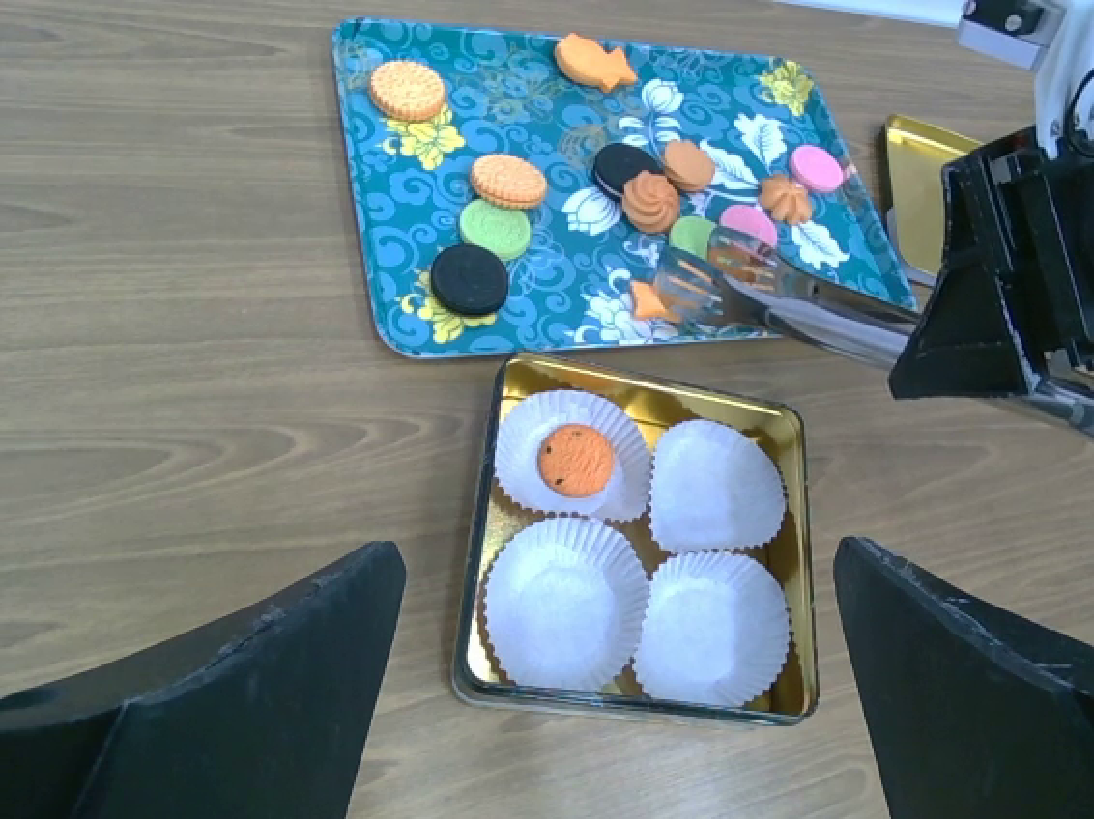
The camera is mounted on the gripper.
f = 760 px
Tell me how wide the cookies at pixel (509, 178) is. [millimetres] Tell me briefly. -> I'd put it at 47 mm.
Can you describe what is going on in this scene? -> A patterned tray of assorted cookies sits behind a gold tin holding four white paper cups, one of which has an orange cookie in it. Metal tongs held by a black gripper reach over the tray from the right. It looks like cookies are being packed into the tin.
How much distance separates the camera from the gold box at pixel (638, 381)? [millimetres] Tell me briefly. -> Looks like 415 mm.
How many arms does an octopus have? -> An octopus has eight arms.
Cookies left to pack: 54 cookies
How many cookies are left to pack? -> 54 cookies
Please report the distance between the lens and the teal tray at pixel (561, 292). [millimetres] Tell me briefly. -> Its depth is about 467 mm.
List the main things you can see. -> Cookies, floral tray, gold tin, paper cups, metal tongs, black gripper parts
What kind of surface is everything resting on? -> A brown wood-grain table
